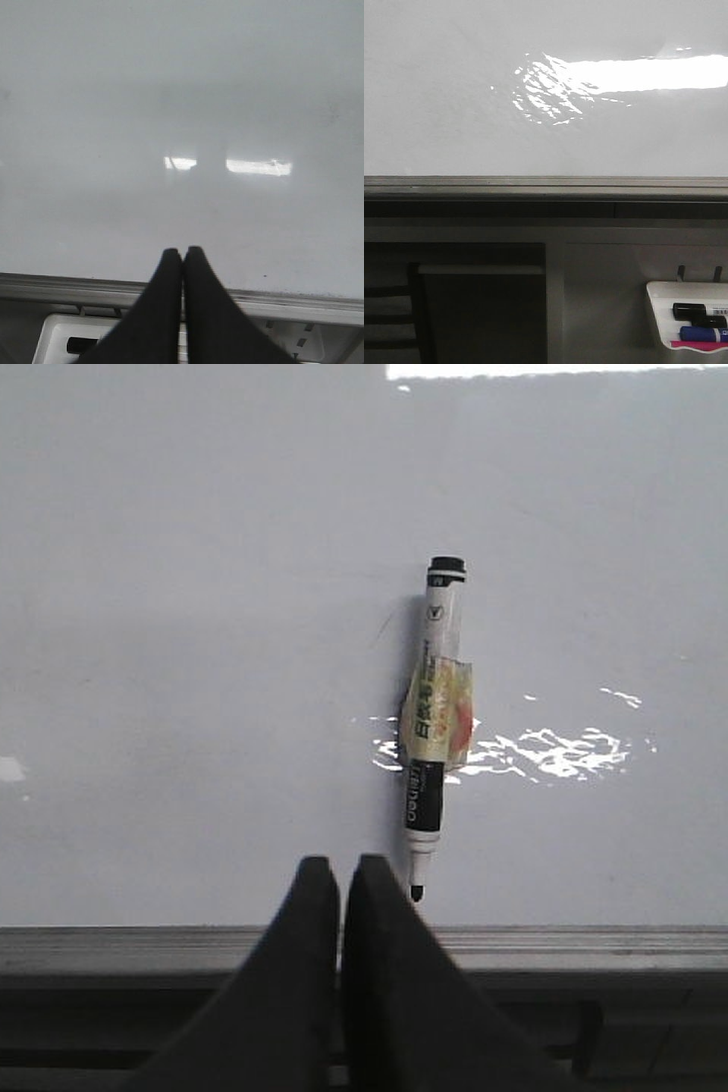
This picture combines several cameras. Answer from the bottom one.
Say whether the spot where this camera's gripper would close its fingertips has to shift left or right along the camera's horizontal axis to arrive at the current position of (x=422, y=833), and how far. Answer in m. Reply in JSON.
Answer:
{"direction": "right", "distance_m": 0.026}

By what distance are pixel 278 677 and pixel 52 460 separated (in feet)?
0.420

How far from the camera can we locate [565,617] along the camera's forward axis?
1.037 ft

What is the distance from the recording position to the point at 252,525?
1.010 feet

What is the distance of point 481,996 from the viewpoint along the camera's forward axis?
78mm

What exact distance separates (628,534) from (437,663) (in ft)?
0.339

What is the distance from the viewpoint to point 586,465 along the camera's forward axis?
0.312 m

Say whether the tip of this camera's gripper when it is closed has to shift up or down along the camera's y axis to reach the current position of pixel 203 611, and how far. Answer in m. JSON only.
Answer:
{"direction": "up", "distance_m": 0.077}

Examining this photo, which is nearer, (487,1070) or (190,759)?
(487,1070)

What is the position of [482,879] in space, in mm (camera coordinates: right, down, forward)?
(50, 64, 321)

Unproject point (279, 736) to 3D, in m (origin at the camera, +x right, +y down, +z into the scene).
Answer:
(-0.035, 0.003, 0.313)

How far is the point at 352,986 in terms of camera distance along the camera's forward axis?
9.7 cm

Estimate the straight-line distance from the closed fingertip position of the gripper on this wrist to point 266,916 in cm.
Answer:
20.9

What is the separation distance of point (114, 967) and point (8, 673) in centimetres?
12.9

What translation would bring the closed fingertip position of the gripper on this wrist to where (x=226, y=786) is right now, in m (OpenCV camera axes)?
(-0.054, -0.004, 0.195)

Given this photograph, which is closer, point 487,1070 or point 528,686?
point 487,1070

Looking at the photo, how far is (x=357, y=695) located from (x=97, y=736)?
10.9 centimetres

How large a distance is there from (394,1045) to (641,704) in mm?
278

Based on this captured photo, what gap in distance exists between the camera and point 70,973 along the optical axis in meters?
0.310

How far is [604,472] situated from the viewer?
0.313 meters

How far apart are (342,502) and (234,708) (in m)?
0.097

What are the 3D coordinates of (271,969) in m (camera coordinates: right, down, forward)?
(-0.010, 0.026, 0.081)

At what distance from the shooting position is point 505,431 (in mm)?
310

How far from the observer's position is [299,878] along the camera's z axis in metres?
0.104
